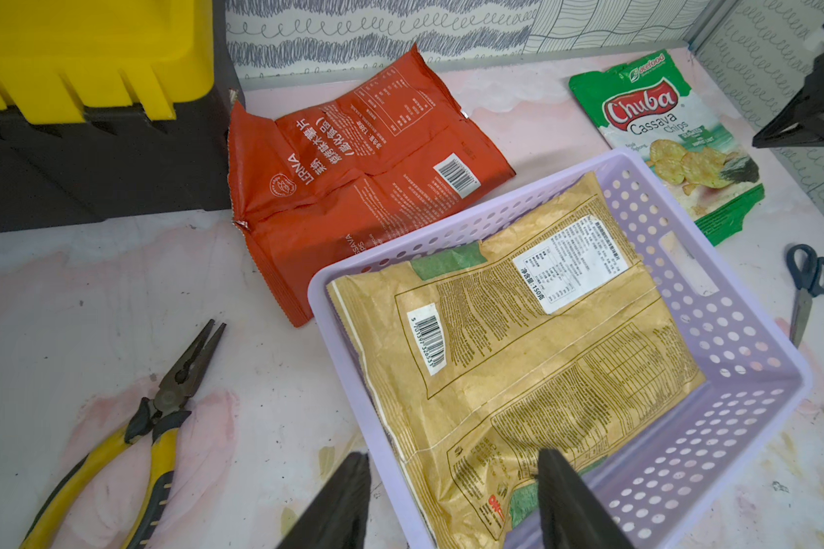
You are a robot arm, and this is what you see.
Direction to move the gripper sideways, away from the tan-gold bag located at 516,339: left.
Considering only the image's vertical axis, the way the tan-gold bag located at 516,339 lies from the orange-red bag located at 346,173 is down.
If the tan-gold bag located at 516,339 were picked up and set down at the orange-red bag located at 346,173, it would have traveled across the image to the left.
